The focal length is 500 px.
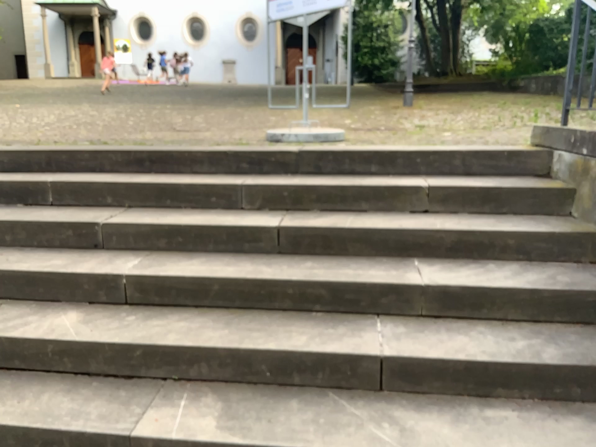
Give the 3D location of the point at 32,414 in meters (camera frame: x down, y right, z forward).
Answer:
(0.65, -0.89, 1.71)

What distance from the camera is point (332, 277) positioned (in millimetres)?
2166

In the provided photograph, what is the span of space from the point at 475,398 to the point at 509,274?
0.65 m

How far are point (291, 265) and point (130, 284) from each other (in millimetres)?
731

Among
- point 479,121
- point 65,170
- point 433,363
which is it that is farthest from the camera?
point 479,121

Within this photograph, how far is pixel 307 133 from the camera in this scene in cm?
332

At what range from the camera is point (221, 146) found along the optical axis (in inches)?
121

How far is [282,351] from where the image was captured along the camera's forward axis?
1.89 m

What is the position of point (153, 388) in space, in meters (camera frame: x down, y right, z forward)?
(0.62, -0.52, 1.86)

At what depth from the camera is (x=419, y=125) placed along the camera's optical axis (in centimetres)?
418

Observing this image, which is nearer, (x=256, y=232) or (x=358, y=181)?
(x=256, y=232)

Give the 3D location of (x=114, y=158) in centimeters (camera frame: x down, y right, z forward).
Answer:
(-40, -110, 308)

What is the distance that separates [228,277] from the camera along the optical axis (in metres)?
2.21

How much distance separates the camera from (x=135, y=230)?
2551mm

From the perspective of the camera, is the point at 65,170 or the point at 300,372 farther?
the point at 65,170

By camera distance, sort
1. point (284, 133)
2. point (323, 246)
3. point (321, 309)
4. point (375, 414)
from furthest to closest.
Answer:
point (284, 133) → point (323, 246) → point (321, 309) → point (375, 414)

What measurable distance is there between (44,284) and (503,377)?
1.99m

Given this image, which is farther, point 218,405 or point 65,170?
point 65,170

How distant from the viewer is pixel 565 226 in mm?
2385

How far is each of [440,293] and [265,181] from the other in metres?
1.17

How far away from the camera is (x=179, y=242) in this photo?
2.53 meters

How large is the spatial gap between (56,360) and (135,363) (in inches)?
13.3

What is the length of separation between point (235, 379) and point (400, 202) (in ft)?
4.04
